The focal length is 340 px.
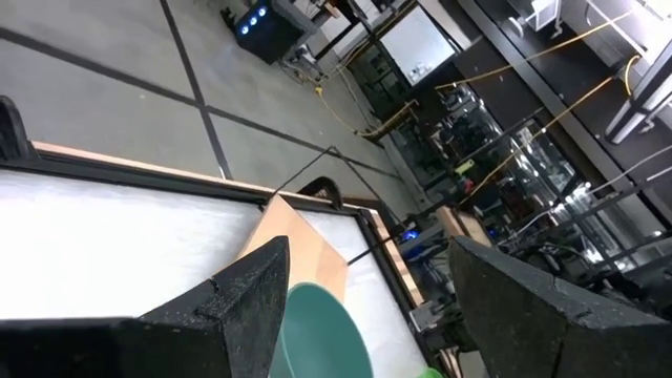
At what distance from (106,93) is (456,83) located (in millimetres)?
3742

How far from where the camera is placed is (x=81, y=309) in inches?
12.12

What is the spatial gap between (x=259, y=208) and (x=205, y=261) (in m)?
0.171

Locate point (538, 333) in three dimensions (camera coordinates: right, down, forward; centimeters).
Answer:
(3.9, 2.8, 6.6)

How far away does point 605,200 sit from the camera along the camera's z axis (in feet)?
11.132

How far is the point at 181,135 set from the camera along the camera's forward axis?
177.9cm

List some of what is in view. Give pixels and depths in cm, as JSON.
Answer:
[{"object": "teal bowl", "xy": [320, 331], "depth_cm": 38.2}]

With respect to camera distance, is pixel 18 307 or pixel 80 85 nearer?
pixel 18 307

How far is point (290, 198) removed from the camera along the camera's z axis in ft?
2.215

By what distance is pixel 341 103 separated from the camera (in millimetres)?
4507

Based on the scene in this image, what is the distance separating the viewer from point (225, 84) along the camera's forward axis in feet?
8.105

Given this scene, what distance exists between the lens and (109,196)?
1.280ft

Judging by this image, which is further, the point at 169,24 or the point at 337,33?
the point at 337,33

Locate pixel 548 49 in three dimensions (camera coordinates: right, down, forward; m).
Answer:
(2.441, -1.661, 3.923)

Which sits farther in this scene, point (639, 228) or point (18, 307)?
point (639, 228)

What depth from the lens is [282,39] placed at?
10.421 ft

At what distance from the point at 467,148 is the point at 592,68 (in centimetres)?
158.8

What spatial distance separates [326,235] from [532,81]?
414.2cm
